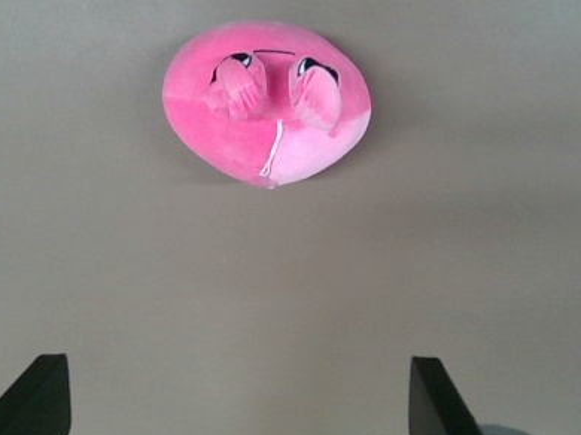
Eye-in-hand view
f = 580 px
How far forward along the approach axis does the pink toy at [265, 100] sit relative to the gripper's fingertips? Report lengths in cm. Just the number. 29.8
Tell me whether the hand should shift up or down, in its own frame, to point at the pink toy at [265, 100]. up
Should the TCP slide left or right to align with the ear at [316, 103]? right
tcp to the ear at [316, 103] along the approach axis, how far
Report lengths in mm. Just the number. 278
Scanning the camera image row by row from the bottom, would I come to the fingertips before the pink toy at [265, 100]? yes
